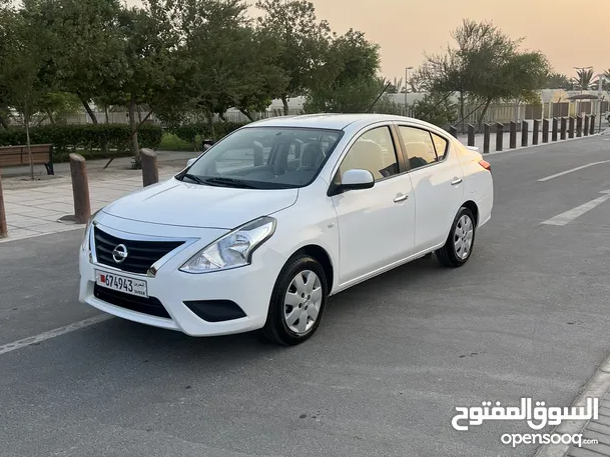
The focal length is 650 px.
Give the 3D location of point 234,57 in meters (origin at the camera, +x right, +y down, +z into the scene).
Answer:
(-2.13, -5.21, 19.73)

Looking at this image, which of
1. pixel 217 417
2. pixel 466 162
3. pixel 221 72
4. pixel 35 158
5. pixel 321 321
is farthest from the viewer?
pixel 221 72

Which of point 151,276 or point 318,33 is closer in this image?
point 151,276

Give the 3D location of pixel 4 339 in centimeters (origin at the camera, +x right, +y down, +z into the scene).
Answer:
(-226, 84, 488)

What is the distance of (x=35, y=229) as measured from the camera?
9.43 meters

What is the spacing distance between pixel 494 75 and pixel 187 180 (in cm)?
3069

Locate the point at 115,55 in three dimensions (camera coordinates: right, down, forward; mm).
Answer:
(-5165, -4728, 17694)

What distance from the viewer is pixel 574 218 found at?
9663mm

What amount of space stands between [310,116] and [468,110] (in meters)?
34.2

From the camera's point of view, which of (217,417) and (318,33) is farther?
(318,33)

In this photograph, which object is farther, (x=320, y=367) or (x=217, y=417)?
(x=320, y=367)

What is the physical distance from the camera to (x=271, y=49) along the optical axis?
71.7 feet

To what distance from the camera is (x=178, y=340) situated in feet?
15.7

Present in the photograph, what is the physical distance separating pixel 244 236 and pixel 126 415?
131 cm

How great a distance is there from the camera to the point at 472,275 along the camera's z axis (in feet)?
21.5

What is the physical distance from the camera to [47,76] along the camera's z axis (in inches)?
702

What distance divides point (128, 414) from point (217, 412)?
50cm

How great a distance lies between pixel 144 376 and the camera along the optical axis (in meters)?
4.16

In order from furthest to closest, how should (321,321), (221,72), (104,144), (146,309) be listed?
(104,144), (221,72), (321,321), (146,309)

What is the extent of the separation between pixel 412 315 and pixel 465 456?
214 cm

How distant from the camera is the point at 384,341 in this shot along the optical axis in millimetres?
4770

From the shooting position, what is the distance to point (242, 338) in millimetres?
4807

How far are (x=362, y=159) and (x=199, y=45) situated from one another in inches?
583
